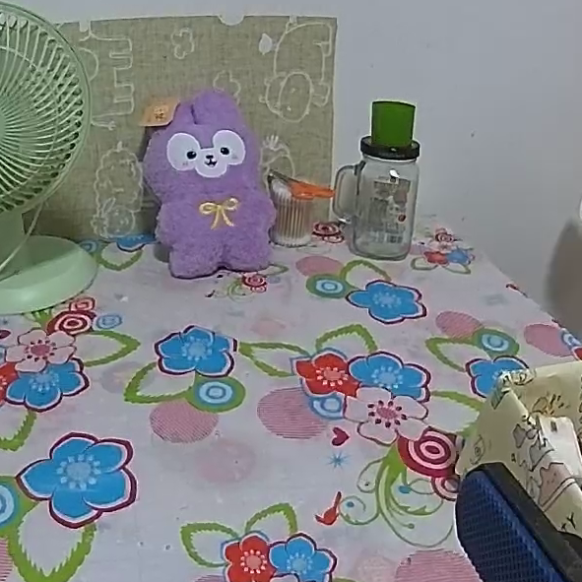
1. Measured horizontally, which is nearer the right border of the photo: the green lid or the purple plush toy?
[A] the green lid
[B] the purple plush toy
A
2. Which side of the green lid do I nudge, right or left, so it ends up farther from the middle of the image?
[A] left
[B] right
A
